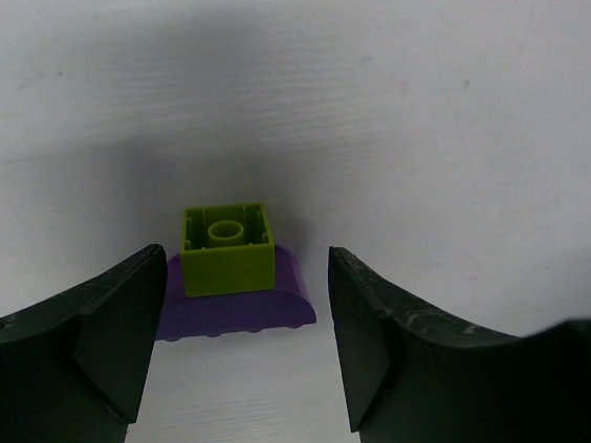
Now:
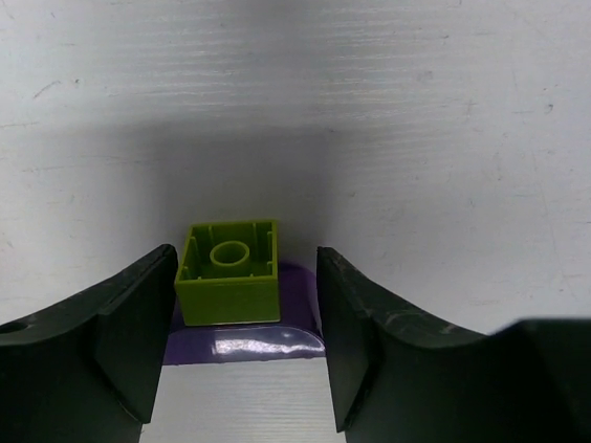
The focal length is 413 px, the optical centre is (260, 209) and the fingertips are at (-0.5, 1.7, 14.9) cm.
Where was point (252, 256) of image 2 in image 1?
[245, 233]
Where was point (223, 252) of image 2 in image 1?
[219, 229]
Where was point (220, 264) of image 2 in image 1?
[218, 238]
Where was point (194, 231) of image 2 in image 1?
[189, 214]
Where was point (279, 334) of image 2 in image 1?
[273, 300]
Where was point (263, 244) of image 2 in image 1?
[252, 223]
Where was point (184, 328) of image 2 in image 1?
[185, 300]
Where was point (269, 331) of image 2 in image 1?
[265, 297]
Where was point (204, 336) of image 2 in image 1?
[204, 307]
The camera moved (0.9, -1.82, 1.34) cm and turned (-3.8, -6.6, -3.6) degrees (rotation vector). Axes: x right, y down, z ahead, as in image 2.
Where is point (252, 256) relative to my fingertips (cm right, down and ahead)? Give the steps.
Match in image 1: (245, 233)
Lens distortion: small
Without the rotation = (245, 233) rotated by (3.8, 6.6, 3.6) degrees = (292, 206)
Shift in y = 206 − 256 = -50 px
Pixels from centre = 206 − 209 = -3 px
Depth = (focal length × move down − pixels from centre × move ahead) ÷ shift = (413 × (-1.82) − (-3) × 1.34) ÷ (-50) = (-751.66 − (-4.02)) ÷ (-50) = -747.64 ÷ (-50) = 15.0 cm
Right of the camera = (x − centre x) × depth ÷ focal length = (252 − 260) × 15.0 ÷ 413 = -0.3 cm
Down from the camera = (y − centre y) × depth ÷ focal length = (256 − 209) × 15.0 ÷ 413 = 1.7 cm
Offset = (right, down, depth) − fingertips = (-0.3, 1.7, 15.0) − (-0.5, 1.7, 14.9) = (0.2, 0.0, 0.1) cm
Would closing now pinch that exact spot? yes
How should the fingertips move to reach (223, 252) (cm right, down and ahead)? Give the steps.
Match in image 1: (219, 229)
Lens distortion: small
Without the rotation = (219, 229) rotated by (3.8, 6.6, 3.6) degrees = (266, 200)
Shift in y = 200 − 252 = -52 px
Pixels from centre = 200 − 209 = -9 px
Depth = (focal length × move down − pixels from centre × move ahead) ÷ shift = (413 × (-1.82) − (-9) × 1.34) ÷ (-52) = (-751.66 − (-12.06)) ÷ (-52) = -739.6 ÷ (-52) = 14.2 cm
Right of the camera = (x − centre x) × depth ÷ focal length = (223 − 260) × 14.2 ÷ 413 = -1.3 cm
Down from the camera = (y − centre y) × depth ÷ focal length = (252 − 209) × 14.2 ÷ 413 = 1.5 cm
Offset = (right, down, depth) − fingertips = (-1.3, 1.5, 14.2) − (-0.5, 1.7, 14.9) = (-0.8, -0.2, -0.7) cm
Would closing now pinch that exact spot? yes
